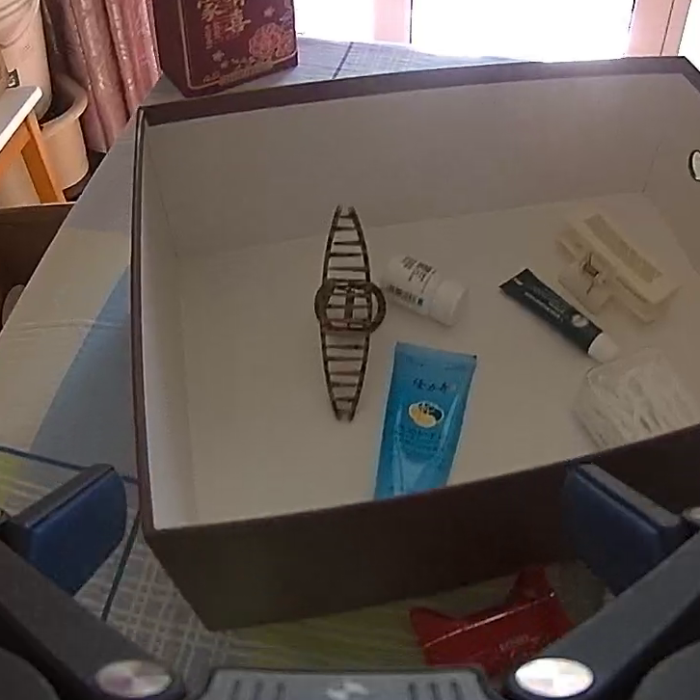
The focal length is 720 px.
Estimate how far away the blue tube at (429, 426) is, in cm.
36.9
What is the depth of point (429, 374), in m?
0.394
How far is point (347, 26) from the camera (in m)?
1.794
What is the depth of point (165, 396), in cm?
31.0
